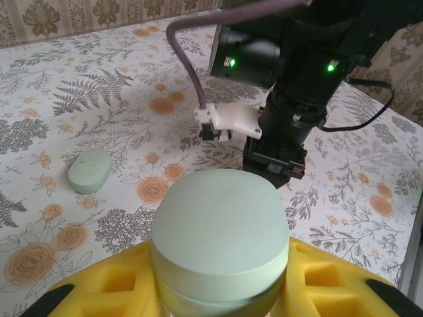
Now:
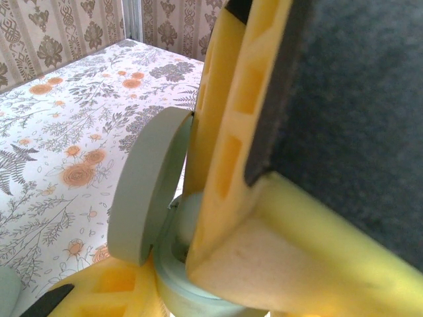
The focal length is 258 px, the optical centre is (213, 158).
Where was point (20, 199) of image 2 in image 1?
[116, 111]
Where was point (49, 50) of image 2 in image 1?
[154, 2]
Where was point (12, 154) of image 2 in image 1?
[114, 76]
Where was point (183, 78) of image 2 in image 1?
hidden
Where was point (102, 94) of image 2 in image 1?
[190, 49]
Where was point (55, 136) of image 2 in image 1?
[148, 72]
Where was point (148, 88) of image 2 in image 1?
hidden
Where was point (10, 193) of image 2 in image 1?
[110, 104]
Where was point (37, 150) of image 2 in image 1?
[132, 79]
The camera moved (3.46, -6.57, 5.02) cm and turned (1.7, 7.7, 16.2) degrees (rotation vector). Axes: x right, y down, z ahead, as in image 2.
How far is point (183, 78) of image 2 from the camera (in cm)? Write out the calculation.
Match in image 1: hidden, so can't triangulate
Depth ≈ 63.6 cm
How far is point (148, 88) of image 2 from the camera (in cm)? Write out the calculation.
Match in image 1: hidden, so can't triangulate
Depth ≈ 58.4 cm
